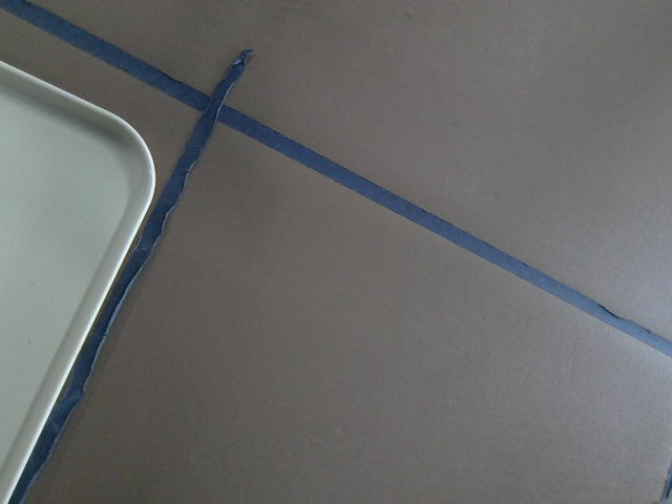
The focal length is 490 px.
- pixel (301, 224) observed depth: 11.0 in.
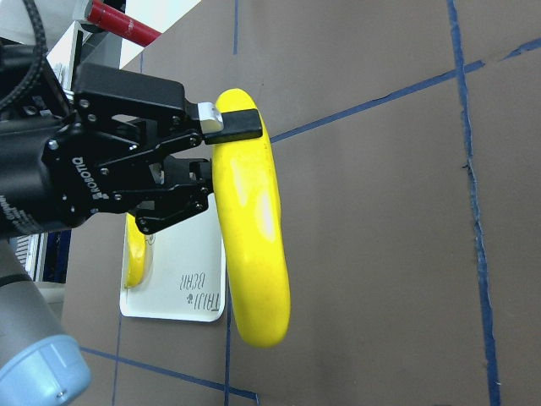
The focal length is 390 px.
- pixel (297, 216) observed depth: 23.1 in.
